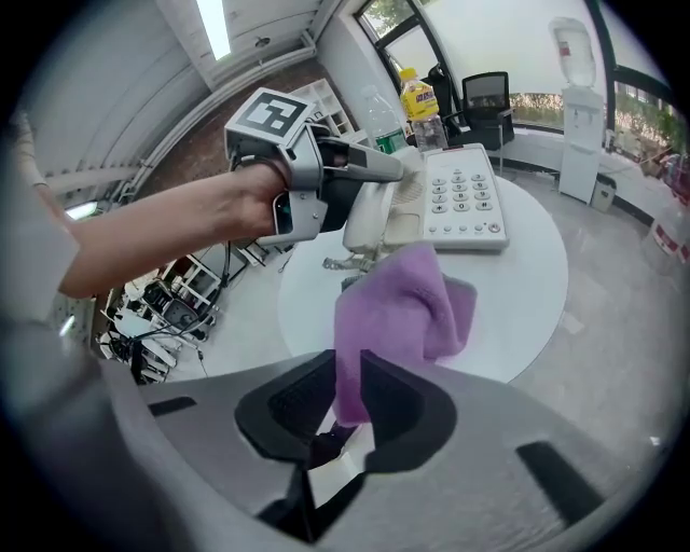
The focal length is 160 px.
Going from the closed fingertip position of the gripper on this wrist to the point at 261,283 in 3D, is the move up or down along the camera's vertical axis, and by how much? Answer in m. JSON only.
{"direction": "down", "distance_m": 0.101}

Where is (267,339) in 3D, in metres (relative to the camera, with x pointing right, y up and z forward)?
(-0.711, -0.612, 1.314)

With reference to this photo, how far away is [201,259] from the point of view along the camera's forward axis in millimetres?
2253

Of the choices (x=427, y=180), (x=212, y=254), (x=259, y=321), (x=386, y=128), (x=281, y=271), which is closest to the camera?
(x=427, y=180)

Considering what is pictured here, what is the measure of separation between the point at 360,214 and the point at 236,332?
82.72 inches

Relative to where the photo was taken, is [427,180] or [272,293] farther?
[272,293]

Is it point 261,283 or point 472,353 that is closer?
point 472,353

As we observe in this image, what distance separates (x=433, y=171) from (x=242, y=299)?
97.40 inches

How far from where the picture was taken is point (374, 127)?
7.684 ft

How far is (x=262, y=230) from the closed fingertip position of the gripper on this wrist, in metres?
0.13

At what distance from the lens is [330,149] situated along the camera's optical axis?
14.2cm

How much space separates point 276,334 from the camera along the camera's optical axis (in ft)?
4.28

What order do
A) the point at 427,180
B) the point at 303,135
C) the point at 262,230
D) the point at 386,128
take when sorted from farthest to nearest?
1. the point at 386,128
2. the point at 427,180
3. the point at 262,230
4. the point at 303,135

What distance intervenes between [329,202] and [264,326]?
1603 mm

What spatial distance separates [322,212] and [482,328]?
19.6 cm

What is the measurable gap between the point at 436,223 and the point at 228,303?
2900 millimetres

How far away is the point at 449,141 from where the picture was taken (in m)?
1.08

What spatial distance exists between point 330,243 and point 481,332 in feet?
0.99

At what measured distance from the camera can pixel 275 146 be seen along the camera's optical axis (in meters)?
0.11

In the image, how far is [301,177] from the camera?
127mm

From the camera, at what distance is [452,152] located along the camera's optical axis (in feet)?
0.71

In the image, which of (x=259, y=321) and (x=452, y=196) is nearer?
(x=452, y=196)

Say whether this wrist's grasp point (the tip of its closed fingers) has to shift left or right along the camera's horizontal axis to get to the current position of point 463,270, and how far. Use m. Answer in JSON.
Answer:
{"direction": "right", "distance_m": 0.142}

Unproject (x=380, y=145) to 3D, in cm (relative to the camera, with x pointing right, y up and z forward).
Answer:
(7.4, 28.2, 30.4)

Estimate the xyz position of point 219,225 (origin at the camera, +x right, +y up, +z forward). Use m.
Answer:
(-0.121, 0.043, 0.128)

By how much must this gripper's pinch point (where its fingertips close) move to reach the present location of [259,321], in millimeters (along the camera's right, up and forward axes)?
(-900, -472, 1415)

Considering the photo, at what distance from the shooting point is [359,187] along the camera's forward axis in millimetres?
186
